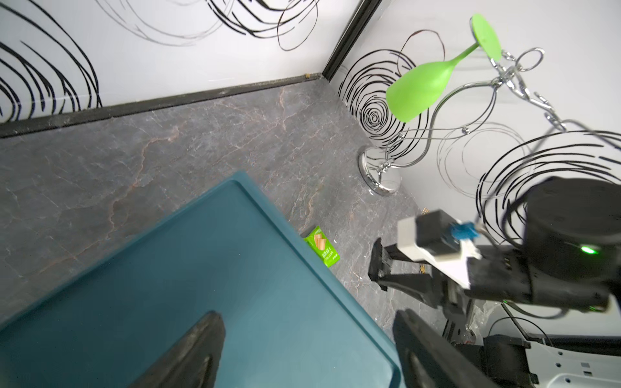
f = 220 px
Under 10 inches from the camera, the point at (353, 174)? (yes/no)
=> no
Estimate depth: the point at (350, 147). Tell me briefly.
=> It's roughly 25 inches from the lens.
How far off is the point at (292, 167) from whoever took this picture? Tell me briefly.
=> Depth: 19 inches.
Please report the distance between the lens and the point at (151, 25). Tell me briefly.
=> About 13 inches.
